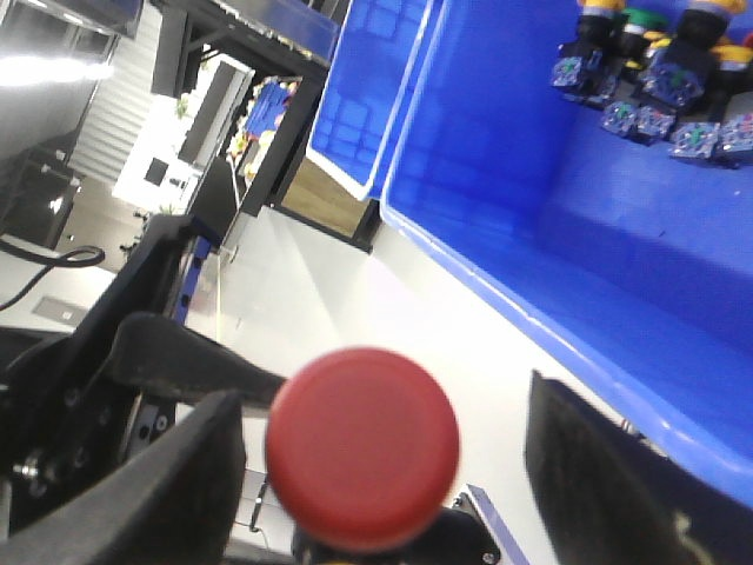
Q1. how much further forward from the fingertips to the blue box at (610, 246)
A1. around 35.5 centimetres

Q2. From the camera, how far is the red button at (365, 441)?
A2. around 10.8 centimetres

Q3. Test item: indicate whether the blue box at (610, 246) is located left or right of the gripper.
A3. right

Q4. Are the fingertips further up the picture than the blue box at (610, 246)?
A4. no

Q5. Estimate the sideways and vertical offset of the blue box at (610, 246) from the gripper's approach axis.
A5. right: 18.8 centimetres, down: 7.9 centimetres

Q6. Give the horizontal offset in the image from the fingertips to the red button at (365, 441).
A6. left: 0.4 centimetres

